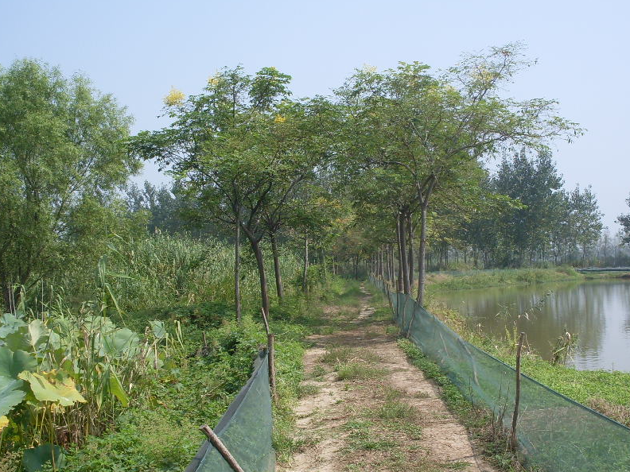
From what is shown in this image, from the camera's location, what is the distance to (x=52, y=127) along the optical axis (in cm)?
2090

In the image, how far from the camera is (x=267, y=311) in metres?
18.0

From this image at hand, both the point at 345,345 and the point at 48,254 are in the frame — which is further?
the point at 48,254

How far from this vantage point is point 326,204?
19880 millimetres

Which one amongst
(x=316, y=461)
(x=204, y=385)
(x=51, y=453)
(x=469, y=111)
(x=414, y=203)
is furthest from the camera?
(x=414, y=203)

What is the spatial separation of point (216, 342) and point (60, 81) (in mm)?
15084

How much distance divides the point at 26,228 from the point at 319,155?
35.8 ft

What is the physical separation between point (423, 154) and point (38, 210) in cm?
1351

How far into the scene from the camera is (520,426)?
622 cm

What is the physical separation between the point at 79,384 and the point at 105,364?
0.45 metres

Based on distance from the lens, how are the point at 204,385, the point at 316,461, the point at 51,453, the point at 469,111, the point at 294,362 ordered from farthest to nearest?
the point at 469,111, the point at 294,362, the point at 204,385, the point at 316,461, the point at 51,453

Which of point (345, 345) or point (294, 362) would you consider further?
point (345, 345)

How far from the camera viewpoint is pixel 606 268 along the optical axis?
68.2 meters

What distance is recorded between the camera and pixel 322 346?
1484 centimetres

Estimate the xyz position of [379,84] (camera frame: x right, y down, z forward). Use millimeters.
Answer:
(1596, -3759, 14966)

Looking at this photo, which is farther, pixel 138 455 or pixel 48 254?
pixel 48 254

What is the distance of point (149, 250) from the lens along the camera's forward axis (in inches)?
832

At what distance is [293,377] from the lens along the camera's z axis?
34.3 feet

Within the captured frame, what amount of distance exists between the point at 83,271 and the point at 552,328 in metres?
17.0

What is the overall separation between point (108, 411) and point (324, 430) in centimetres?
266

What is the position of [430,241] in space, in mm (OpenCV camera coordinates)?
(5751, 254, 29700)

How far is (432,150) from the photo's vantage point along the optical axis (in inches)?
592

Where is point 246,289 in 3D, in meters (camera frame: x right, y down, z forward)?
(-2.46, 1.93, 21.86)
